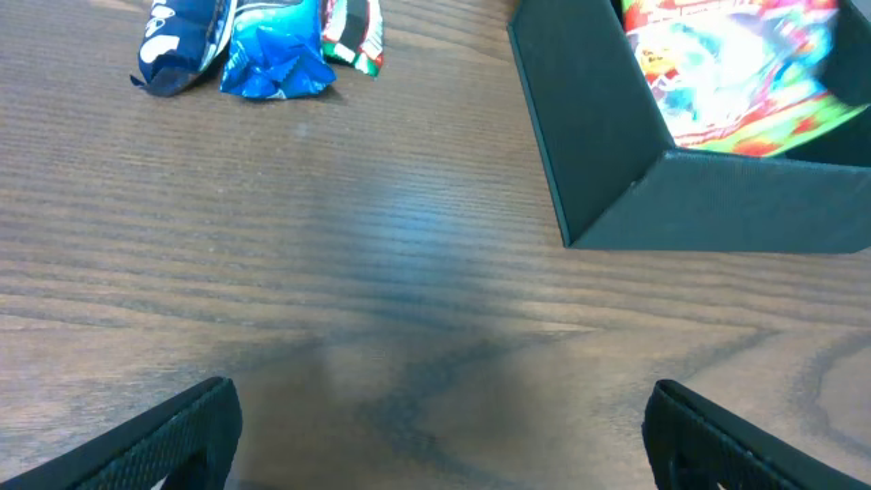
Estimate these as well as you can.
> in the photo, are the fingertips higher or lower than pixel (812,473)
higher
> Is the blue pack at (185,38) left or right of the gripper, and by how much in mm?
left by 118
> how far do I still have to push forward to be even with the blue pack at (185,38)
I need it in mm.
155
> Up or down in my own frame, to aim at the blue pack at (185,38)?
up
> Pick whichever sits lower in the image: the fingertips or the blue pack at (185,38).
the fingertips
